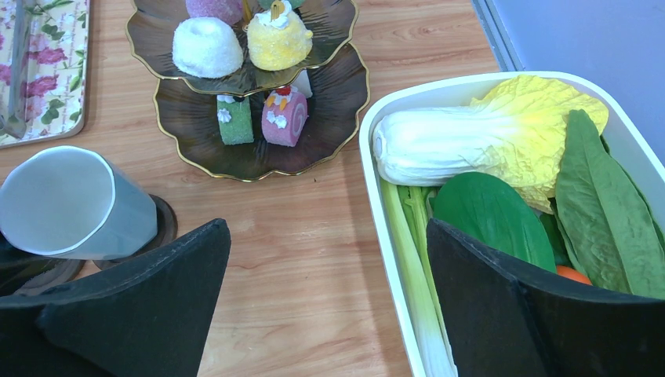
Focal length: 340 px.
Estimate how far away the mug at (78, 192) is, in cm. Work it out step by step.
Actual span: about 8.5 cm
Endpoints: (78, 148), (78, 258)
Span in pixels = 258 - 148 = 110 px
Depth = focal length * actual span / span in pixels = 340 * 8.5 / 110 = 26.3 cm
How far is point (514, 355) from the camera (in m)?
0.08
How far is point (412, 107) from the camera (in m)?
0.35
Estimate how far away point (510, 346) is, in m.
0.08
